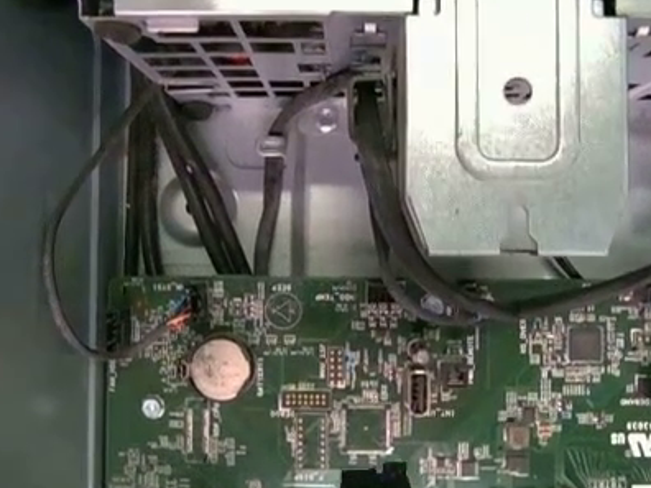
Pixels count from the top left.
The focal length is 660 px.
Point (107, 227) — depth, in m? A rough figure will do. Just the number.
0.23
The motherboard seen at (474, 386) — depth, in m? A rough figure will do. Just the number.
0.22
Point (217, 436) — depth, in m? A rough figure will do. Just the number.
0.22
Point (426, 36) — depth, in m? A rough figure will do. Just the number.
0.14
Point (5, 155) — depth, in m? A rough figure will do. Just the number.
0.16
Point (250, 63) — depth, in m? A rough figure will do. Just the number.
0.19
